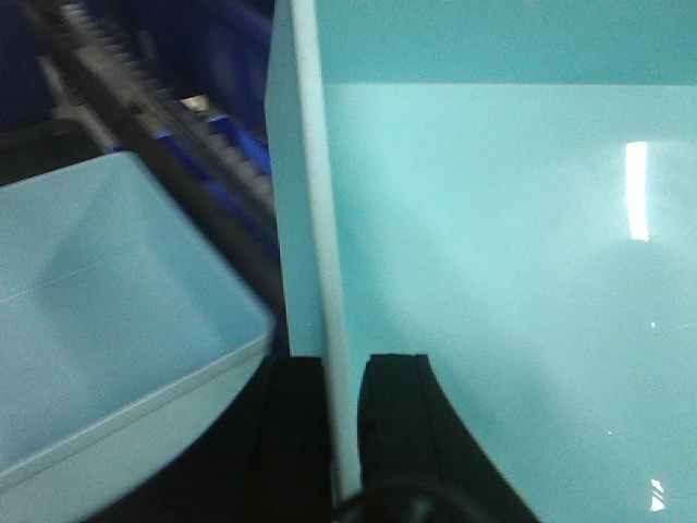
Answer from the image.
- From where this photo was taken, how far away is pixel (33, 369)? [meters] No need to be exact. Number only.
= 0.44
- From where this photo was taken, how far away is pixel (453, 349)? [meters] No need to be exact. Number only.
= 0.20
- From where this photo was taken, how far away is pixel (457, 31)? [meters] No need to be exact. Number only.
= 0.19
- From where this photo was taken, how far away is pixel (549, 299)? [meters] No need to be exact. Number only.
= 0.21
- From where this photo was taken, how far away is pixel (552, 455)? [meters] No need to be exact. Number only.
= 0.20
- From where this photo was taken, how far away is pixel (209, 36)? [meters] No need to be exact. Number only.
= 0.61
